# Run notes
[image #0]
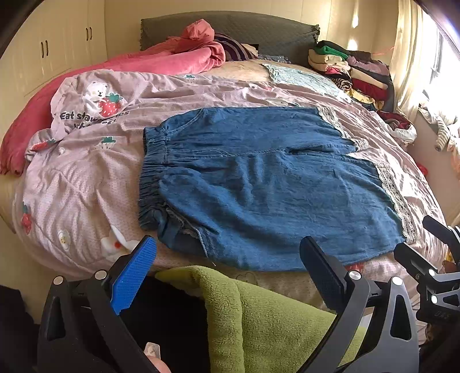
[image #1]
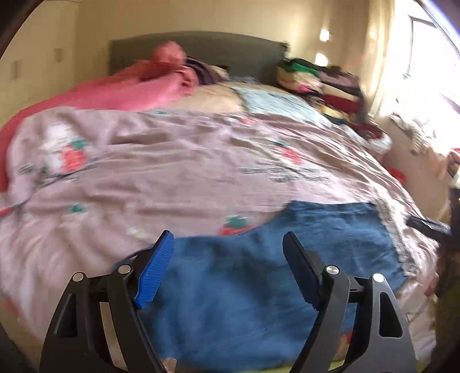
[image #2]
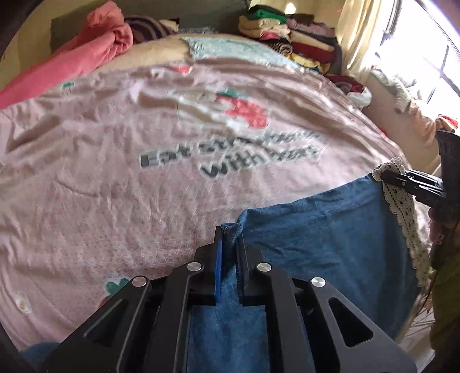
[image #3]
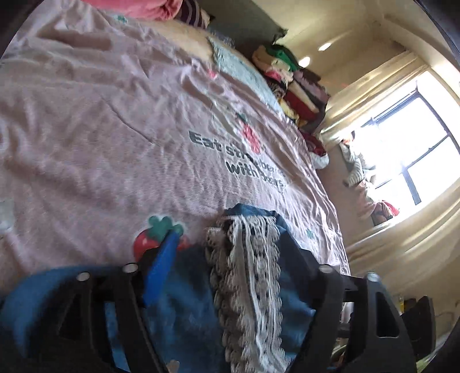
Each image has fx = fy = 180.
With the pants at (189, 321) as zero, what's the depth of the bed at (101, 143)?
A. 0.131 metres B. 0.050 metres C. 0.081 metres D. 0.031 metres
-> D
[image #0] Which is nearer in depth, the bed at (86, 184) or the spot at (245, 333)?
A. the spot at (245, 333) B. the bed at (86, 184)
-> A
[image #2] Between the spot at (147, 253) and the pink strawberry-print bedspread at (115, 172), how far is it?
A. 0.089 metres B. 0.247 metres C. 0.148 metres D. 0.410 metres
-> A
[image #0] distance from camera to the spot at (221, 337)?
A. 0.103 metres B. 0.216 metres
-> A
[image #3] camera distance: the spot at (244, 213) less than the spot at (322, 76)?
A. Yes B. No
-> A
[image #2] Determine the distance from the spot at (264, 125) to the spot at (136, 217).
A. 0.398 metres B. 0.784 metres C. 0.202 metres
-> C
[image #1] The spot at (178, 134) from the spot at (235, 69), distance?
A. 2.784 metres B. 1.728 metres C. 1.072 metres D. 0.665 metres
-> B
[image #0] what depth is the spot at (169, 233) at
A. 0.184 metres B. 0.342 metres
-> A
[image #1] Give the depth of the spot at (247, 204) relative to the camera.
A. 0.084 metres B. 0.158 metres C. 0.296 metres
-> C
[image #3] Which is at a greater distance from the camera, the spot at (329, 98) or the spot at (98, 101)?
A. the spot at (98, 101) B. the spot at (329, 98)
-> B
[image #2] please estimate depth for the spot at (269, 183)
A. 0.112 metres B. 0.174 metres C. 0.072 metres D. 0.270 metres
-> B
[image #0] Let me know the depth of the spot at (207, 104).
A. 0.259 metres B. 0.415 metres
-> B
